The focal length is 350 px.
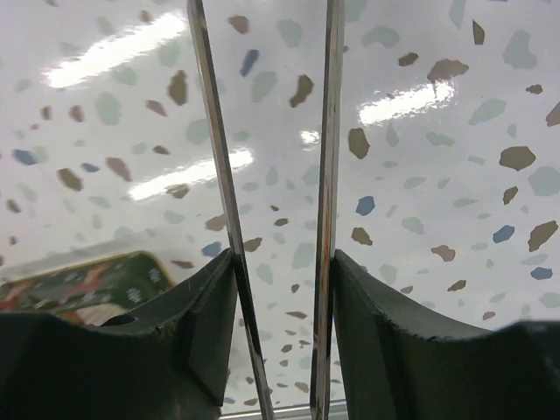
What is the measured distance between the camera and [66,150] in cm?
23.4

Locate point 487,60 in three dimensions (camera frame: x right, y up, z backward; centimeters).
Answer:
(10.9, 8.4, -18.5)

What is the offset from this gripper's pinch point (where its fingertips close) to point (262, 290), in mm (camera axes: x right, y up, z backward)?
(-19, -44, -138)

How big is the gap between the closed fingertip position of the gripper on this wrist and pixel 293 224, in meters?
0.10

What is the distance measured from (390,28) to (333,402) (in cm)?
35.3

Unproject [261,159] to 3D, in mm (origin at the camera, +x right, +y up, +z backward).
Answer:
(-17, 36, -226)

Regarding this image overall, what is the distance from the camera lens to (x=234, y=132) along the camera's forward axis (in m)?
0.22

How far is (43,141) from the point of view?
232mm

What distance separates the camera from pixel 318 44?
0.615 ft

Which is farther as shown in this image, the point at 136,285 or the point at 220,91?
the point at 136,285

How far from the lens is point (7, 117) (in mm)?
225

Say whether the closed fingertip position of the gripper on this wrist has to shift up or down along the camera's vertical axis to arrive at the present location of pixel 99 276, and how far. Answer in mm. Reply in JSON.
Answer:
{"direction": "down", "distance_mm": 28}

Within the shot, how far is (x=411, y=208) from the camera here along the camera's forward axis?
0.24 meters

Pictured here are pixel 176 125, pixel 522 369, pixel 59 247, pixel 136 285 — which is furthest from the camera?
pixel 59 247

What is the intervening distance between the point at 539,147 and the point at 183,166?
22.6 centimetres

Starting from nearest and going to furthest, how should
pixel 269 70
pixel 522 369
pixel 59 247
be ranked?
pixel 522 369 → pixel 269 70 → pixel 59 247

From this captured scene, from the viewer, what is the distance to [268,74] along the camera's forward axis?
0.650ft

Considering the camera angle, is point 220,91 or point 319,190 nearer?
point 220,91

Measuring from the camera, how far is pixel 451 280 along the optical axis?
26.6cm

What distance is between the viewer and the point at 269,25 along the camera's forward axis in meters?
0.18

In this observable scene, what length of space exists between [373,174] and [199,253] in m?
0.14

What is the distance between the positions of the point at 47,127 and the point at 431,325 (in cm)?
25.9

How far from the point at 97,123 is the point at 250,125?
0.10 meters

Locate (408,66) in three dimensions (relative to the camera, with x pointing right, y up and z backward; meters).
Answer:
(0.067, 0.082, -0.190)

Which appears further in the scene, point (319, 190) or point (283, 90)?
point (319, 190)

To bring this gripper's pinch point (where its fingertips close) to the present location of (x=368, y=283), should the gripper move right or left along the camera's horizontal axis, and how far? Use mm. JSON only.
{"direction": "right", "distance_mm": 25}

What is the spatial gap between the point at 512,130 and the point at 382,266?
12.4 cm
